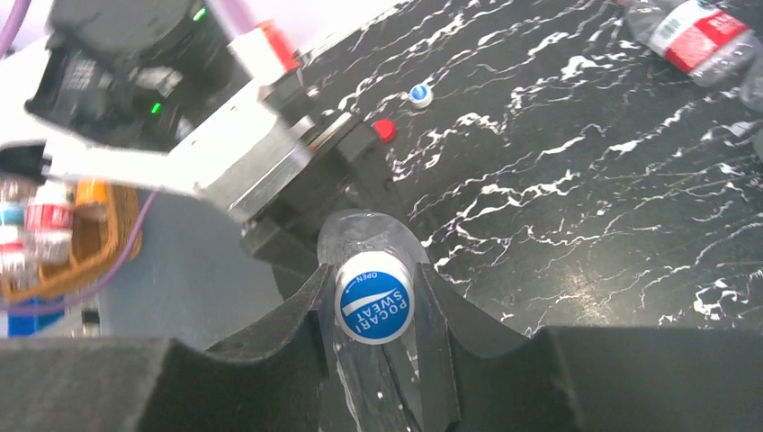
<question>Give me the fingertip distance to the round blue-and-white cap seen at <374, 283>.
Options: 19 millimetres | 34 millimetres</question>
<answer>19 millimetres</answer>
